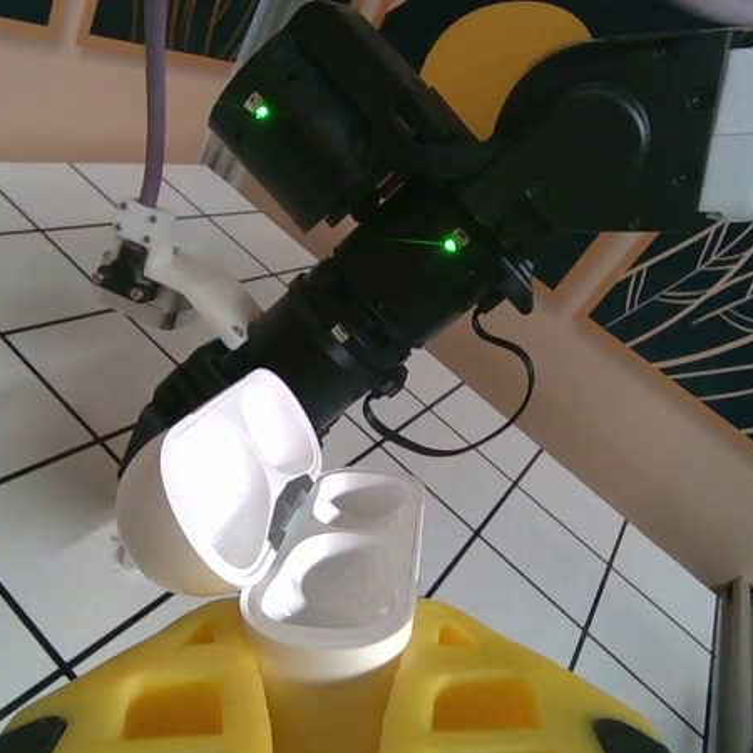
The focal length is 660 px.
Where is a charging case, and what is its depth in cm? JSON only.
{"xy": [228, 509], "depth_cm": 8.8}
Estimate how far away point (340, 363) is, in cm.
26.8
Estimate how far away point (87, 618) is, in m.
0.307
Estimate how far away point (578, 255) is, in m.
0.647
